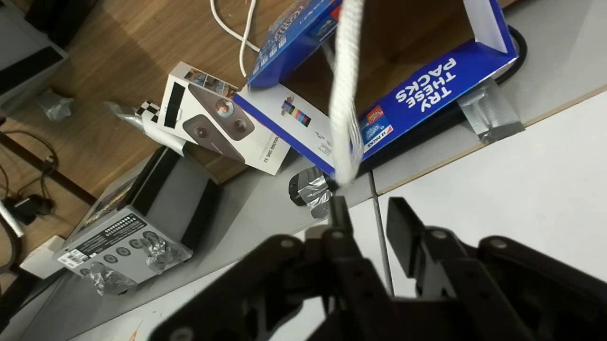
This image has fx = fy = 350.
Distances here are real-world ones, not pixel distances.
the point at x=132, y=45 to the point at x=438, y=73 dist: 0.497m
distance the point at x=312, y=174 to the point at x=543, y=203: 0.300m
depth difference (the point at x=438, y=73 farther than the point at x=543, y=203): 0.092m
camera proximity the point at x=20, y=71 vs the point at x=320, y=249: The point at x=320, y=249
